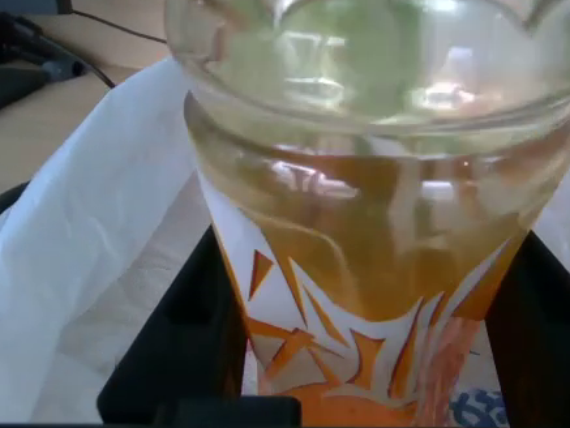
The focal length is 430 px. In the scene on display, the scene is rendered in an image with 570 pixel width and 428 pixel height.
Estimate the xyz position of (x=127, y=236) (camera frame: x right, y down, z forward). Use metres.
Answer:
(-0.082, 0.012, 0.235)

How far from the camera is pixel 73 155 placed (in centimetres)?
19.1

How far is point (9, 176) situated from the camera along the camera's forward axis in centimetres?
38.5

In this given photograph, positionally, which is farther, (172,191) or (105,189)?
(172,191)

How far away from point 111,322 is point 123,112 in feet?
0.350

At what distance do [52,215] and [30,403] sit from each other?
70 millimetres

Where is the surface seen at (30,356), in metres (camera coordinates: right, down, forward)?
(-0.096, 0.054, 0.174)

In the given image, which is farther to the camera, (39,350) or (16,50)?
(16,50)

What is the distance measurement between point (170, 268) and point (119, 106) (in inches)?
3.96

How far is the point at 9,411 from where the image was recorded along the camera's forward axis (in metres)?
0.160

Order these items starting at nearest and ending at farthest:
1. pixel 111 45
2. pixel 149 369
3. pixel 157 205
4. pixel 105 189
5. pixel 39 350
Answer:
pixel 149 369 → pixel 39 350 → pixel 105 189 → pixel 157 205 → pixel 111 45

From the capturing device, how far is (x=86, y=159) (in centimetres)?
19.4

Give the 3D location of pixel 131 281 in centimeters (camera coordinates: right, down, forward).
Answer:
(-8.5, 3.8, 24.9)

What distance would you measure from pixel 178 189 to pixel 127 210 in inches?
1.97

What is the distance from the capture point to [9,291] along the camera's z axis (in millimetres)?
171

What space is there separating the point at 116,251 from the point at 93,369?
5.7cm

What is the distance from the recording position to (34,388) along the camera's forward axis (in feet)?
0.563

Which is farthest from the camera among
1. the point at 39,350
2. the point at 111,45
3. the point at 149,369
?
the point at 111,45

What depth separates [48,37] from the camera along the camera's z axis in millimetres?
572

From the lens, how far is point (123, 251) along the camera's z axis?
0.768 ft

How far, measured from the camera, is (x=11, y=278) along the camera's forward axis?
17.3cm

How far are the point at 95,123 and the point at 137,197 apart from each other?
0.156ft
